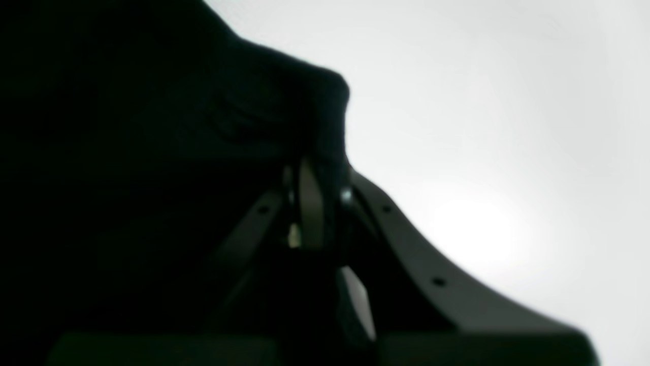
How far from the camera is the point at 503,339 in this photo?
0.04 metres

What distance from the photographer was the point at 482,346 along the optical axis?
36mm
